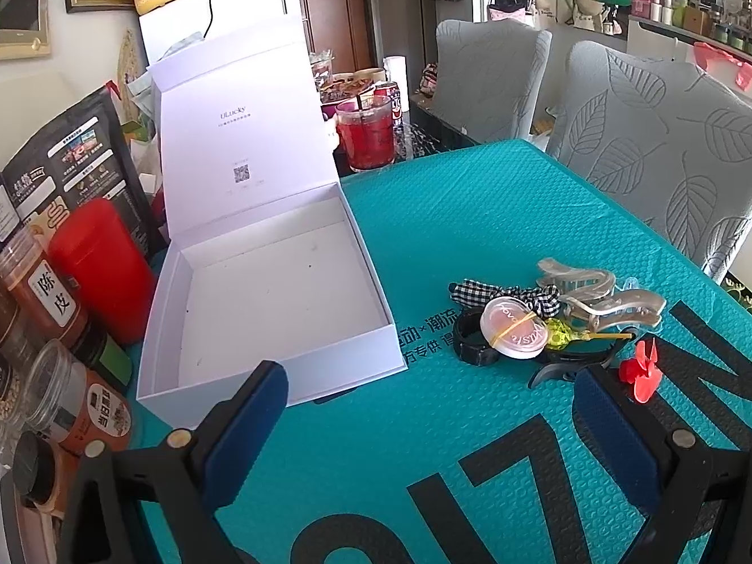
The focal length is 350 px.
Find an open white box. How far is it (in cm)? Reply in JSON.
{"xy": [270, 299], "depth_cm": 33.0}
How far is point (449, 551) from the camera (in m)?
0.163
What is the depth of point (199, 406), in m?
0.210
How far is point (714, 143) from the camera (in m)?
0.371
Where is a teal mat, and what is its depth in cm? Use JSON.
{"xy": [485, 219], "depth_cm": 40.5}
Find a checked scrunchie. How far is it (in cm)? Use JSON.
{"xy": [485, 290], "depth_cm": 29.4}
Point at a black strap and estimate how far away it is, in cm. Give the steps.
Position in the image: (471, 344)
Endpoints: (461, 313), (482, 366)
Span in the image = √((482 - 461)² + (366 - 313)²) = 57 px
Actual span ≈ 4.5 cm
Depth = focal length × actual span / span in the image = 350 × 4.5 / 57 = 27.6 cm
